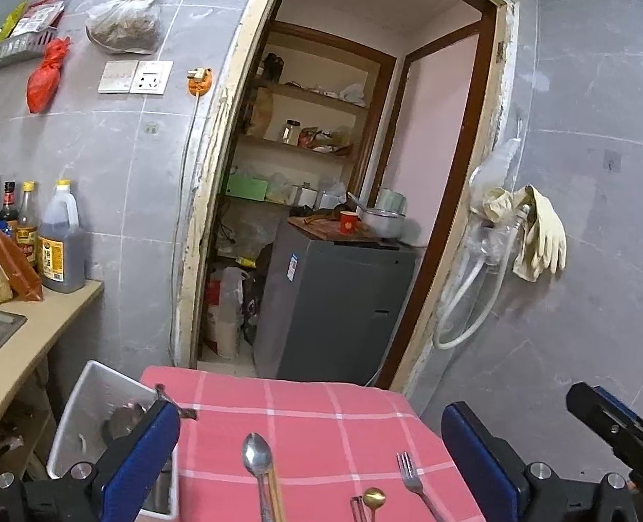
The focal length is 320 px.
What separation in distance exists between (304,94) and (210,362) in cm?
172.3

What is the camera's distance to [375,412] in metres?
0.443

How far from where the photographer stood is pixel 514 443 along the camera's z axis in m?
0.612

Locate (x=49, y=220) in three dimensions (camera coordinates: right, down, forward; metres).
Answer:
(-0.590, -0.121, 0.504)

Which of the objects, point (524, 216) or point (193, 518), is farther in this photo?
point (524, 216)

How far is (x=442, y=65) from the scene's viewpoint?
1.318 meters

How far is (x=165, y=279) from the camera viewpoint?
2.274 feet

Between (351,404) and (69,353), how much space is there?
31.16 inches

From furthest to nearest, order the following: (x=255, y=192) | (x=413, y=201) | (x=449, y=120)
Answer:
(x=255, y=192)
(x=413, y=201)
(x=449, y=120)

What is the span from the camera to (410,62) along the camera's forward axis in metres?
1.658

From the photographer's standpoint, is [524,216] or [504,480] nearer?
[504,480]

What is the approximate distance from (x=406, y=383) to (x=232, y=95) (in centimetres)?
98.5

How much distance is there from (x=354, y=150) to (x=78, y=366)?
6.243 ft

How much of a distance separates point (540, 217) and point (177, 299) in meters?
0.907

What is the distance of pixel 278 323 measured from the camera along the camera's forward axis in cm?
133.7

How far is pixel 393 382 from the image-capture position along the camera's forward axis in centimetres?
101.2

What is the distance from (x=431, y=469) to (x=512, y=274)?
0.640 metres

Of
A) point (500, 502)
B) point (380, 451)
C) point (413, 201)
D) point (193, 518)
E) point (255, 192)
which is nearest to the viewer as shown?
point (500, 502)

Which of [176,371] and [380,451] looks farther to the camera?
[176,371]

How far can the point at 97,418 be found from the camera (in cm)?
17.9

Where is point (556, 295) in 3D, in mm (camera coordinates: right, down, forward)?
(588, 58, 629)

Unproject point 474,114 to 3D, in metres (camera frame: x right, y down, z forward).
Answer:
(0.474, -0.479, 0.839)

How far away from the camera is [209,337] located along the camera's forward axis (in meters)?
1.670
